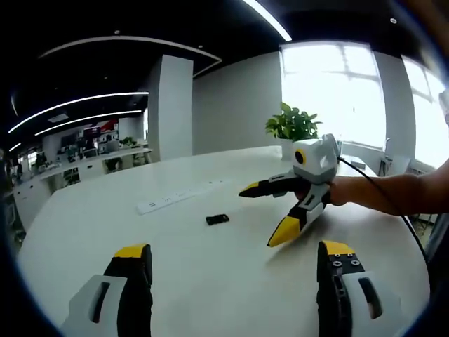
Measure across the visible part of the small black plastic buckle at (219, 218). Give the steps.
True span: about 4.1 cm
Edges: (206, 221), (228, 217)
Apparent span = sqrt((228 - 206)^2 + (221 - 217)^2) = 22 px
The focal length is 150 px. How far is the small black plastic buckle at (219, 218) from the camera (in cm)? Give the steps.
Distance from the camera = focal length * true span / apparent span = 150 * 4.1 / 22 = 28.0 cm
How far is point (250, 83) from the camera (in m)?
2.357
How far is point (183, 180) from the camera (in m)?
0.498
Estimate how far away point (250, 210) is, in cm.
30.1
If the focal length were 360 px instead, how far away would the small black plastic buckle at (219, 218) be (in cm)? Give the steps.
Distance from the camera = focal length * true span / apparent span = 360 * 4.1 / 22 = 67.1 cm
